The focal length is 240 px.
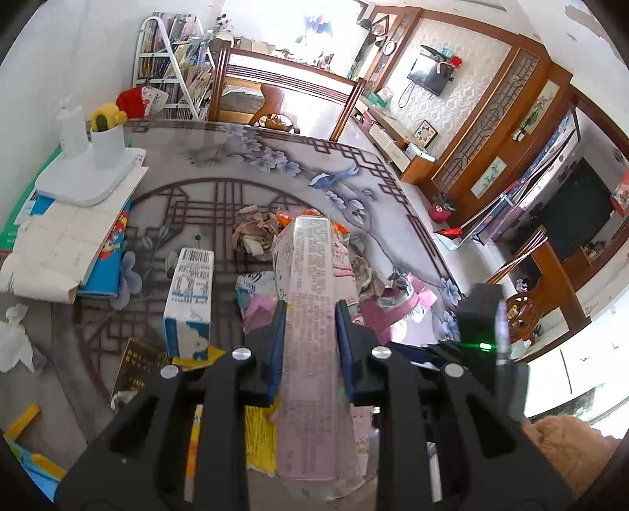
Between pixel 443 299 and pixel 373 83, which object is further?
pixel 373 83

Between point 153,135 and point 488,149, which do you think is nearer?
point 153,135

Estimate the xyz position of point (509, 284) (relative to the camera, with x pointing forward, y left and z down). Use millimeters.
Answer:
(2245, -2447, 475)

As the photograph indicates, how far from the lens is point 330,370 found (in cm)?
8.8

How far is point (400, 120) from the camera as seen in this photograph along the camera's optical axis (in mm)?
2988

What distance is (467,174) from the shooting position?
81.66 inches

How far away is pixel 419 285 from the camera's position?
1.063 feet

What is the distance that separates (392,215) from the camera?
1.727 feet

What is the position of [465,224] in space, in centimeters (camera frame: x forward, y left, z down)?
(197.6, -145.3, -21.3)

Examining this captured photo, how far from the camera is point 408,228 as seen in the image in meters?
0.519

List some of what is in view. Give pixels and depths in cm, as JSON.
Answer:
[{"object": "table", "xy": [220, 164], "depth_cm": 42.3}, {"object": "blue-and-white carton", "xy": [189, 291], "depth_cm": 17.7}, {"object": "tall pink carton", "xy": [311, 299], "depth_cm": 11.4}]

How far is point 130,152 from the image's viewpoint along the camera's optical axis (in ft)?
0.977

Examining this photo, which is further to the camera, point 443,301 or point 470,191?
point 470,191

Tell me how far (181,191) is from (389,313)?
358mm

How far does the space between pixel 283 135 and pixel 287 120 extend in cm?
7.8

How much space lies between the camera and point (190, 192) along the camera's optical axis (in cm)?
35.3

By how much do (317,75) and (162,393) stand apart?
2.314 ft

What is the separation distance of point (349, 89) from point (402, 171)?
2.203 meters
